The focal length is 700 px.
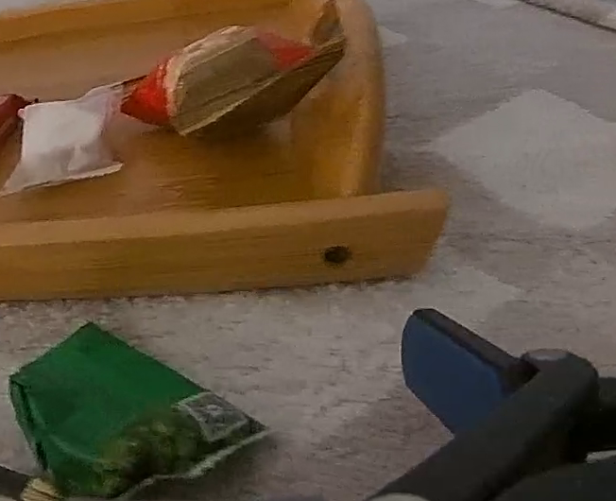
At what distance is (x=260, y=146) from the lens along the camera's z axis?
0.260 meters

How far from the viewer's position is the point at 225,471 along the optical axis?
0.161 metres

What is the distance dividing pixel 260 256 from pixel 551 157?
0.127 metres

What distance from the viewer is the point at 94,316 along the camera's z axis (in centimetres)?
20.3

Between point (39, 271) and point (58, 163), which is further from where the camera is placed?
point (58, 163)

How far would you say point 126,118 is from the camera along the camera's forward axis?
274 mm

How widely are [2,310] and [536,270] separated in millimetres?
164

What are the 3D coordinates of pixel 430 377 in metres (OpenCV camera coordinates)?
(0.022, 0.023, 0.124)

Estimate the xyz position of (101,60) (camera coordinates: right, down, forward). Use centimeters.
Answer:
(-10.9, -10.0, 35.4)

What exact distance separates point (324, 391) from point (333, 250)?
0.140 feet

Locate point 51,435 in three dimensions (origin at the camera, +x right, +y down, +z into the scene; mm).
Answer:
(-56, 43, 148)

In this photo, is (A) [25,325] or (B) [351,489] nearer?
(B) [351,489]

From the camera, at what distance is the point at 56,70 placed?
1.147ft

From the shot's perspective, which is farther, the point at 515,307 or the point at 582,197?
the point at 582,197

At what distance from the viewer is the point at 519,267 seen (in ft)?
0.681

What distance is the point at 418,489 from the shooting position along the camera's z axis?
0.221 feet

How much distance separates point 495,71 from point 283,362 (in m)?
0.206

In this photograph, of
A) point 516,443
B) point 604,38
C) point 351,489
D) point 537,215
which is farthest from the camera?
point 604,38

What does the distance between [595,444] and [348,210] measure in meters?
0.116

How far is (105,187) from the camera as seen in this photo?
0.245 m

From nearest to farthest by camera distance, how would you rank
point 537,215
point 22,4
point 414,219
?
point 414,219, point 537,215, point 22,4

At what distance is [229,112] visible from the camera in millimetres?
219
